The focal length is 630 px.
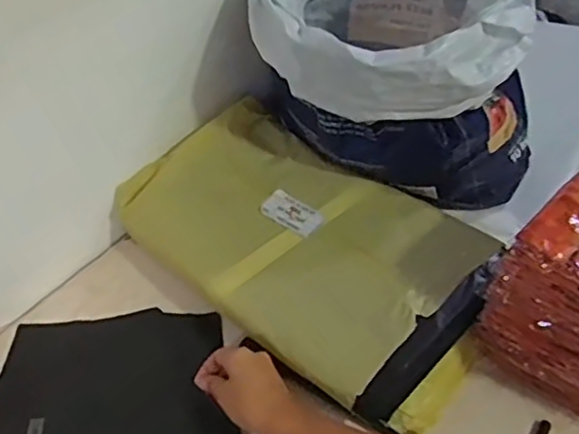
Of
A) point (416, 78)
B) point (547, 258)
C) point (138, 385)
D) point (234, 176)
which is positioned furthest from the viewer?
point (234, 176)

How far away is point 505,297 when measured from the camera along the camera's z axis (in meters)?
0.600

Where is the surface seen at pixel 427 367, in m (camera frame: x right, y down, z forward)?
(0.130, 0.142, 0.619)

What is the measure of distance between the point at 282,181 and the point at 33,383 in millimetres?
369

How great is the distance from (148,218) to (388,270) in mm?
295

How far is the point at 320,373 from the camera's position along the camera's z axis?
2.058ft

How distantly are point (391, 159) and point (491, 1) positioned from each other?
0.202 meters

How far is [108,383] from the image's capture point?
69.1cm

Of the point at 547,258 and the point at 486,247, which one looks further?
the point at 486,247

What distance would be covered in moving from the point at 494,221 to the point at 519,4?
0.273 meters

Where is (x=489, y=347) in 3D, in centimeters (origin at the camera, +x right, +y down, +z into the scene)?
(20.0, 13.0, 65.7)

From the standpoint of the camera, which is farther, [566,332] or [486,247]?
[486,247]

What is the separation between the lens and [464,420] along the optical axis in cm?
63.4

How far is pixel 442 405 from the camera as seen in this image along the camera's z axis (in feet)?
2.099

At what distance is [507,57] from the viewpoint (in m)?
0.636

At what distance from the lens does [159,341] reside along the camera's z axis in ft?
2.362

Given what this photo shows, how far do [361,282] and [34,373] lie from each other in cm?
37.9

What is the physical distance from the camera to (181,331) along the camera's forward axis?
0.723m

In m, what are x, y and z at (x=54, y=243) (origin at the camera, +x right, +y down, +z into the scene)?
(-0.289, 0.032, 0.759)

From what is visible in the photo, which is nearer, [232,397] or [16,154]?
[232,397]

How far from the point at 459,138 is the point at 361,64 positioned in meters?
0.159

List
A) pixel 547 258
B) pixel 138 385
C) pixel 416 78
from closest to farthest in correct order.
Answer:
pixel 547 258 < pixel 416 78 < pixel 138 385

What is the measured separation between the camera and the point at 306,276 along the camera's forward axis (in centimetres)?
69.5
